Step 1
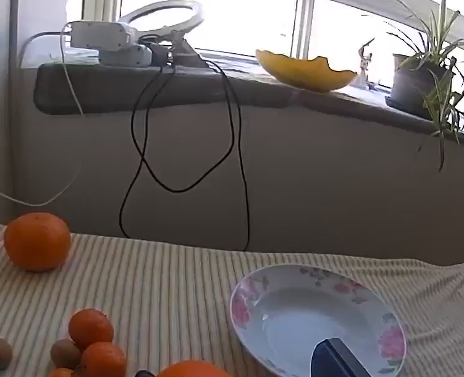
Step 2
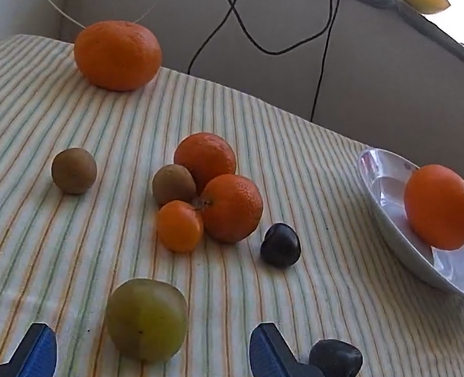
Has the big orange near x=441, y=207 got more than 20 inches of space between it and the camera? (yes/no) No.
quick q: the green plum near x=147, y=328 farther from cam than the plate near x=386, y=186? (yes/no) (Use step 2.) No.
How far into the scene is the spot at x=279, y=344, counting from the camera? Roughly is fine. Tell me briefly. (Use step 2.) It's roughly 4 inches from the lens.
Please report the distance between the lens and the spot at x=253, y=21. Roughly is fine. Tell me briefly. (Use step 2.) Close to 20 inches.
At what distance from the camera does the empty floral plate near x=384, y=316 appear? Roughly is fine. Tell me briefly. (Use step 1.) About 14 inches.
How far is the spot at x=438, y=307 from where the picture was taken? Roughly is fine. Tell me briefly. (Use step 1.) 17 inches, roughly.
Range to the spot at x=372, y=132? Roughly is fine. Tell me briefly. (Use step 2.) Depth: 25 inches.
